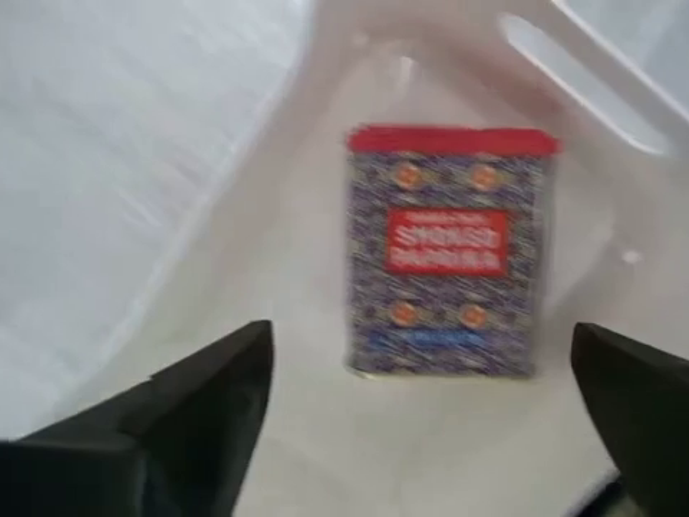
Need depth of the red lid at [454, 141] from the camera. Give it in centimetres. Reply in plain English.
The red lid at [454, 141] sits 13.5 centimeters from the camera.

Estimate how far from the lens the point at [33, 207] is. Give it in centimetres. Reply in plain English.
The point at [33, 207] lies at roughly 21.0 centimeters from the camera.

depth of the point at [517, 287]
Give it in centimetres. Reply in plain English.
In camera coordinates, the point at [517, 287] has a depth of 14.3 centimeters.

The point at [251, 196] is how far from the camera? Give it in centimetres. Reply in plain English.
The distance between the lens and the point at [251, 196] is 19.7 centimeters.

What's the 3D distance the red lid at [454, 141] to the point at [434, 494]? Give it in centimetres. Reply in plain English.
Measured point to point, the red lid at [454, 141] and the point at [434, 494] are 17.2 centimeters apart.

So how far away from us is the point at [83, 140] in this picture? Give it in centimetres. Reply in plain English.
The camera is separated from the point at [83, 140] by 20.0 centimeters.

